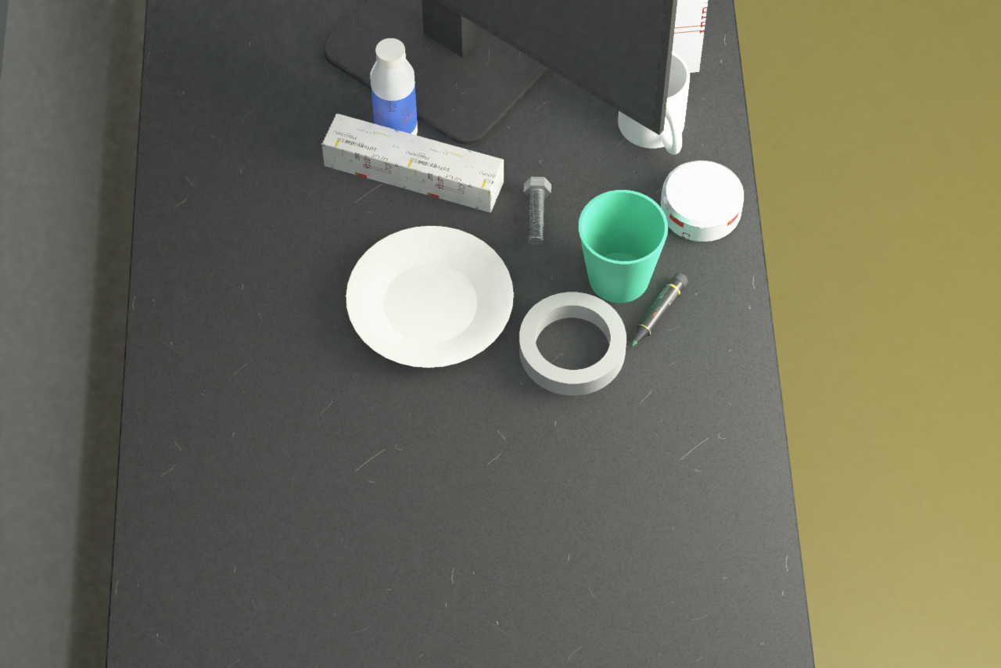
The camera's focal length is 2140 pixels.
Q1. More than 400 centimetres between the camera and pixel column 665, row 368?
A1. no

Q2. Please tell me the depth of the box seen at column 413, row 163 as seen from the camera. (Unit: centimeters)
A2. 224

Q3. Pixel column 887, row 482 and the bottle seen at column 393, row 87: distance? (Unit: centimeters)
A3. 105

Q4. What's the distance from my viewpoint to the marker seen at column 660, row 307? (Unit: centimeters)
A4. 218

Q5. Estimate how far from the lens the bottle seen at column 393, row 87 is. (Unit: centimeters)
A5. 222

